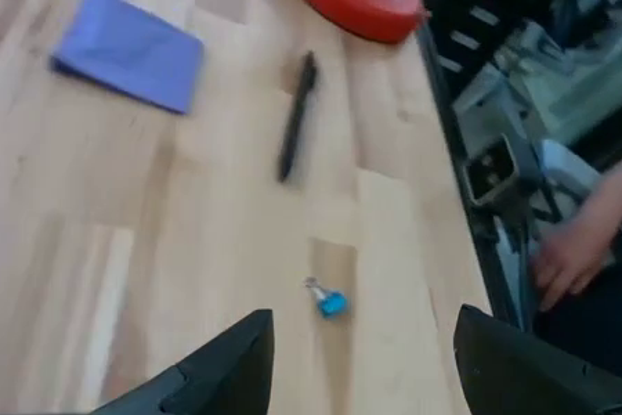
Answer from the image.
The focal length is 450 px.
**Question:** Range to the small blue binder clip at <328, 299>? Measure in cm. Tell me briefly.
**Answer:** Looks like 24.6 centimeters.

**Question:** If I wanted my jaws lined up with the small blue binder clip at <328, 299>, how far would I slide sideways? Measure in cm. Tell me briefly.
**Answer:** 1.2 centimeters left or so.

